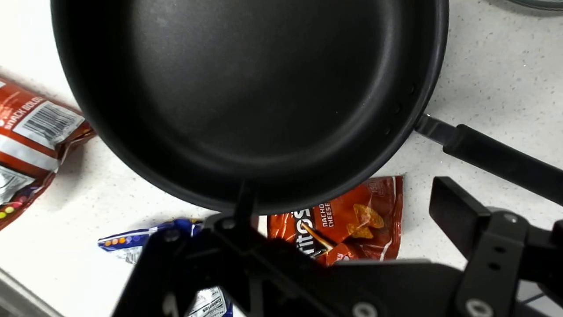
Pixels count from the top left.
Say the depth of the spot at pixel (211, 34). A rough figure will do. 28 cm
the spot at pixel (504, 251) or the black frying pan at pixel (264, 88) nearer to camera the spot at pixel (504, 251)
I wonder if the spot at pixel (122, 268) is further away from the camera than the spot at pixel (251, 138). yes
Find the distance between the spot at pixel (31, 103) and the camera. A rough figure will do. 27 cm
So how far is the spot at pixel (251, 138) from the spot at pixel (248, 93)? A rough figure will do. 4 cm
